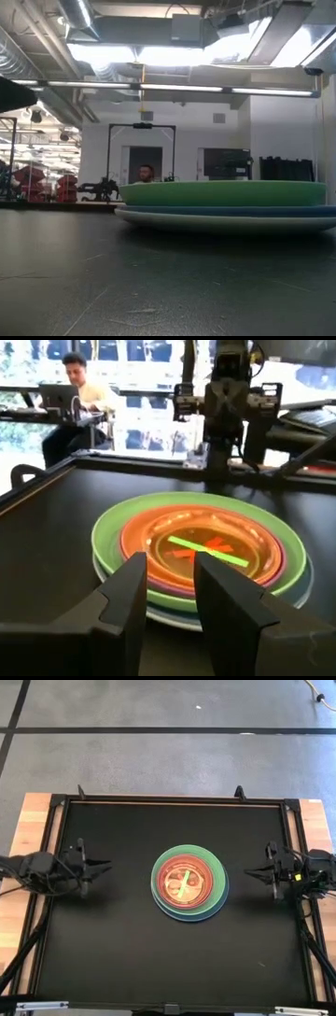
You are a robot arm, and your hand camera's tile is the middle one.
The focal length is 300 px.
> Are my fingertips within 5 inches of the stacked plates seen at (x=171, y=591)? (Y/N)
N
